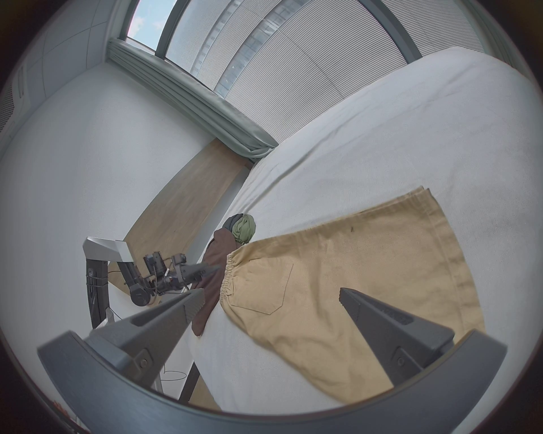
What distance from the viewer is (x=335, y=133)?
0.507 metres

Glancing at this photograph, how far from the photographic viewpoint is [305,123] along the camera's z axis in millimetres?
1073

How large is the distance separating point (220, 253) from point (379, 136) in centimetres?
64.1

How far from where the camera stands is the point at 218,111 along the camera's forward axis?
41.26 inches

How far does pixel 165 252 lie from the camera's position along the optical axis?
31.93 inches

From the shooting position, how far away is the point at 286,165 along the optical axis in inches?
27.52

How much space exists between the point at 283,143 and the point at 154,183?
105.1 cm

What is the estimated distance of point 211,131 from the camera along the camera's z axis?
117.5cm

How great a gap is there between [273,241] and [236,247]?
22.7 cm

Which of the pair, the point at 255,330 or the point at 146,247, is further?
the point at 146,247

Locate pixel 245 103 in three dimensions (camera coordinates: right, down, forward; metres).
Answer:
(-0.219, -0.994, 1.070)

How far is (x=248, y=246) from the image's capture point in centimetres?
36.9

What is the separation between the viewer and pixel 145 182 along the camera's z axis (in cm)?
83.9

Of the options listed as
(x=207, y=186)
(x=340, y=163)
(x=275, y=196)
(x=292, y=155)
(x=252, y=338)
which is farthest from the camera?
(x=207, y=186)

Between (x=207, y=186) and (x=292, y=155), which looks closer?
(x=292, y=155)

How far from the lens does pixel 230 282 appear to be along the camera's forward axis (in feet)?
1.172

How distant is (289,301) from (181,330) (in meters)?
0.219

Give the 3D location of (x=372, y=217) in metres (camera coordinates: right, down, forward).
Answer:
(0.160, 0.000, 0.203)

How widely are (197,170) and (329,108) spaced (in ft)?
3.770

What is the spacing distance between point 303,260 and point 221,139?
52.72 inches

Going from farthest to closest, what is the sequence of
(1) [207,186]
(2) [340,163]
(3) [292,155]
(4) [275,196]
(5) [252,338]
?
(1) [207,186] > (3) [292,155] > (4) [275,196] > (2) [340,163] > (5) [252,338]

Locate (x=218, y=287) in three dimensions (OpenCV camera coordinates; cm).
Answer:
(-18.0, 23.8, 45.5)

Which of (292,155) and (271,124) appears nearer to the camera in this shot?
(292,155)
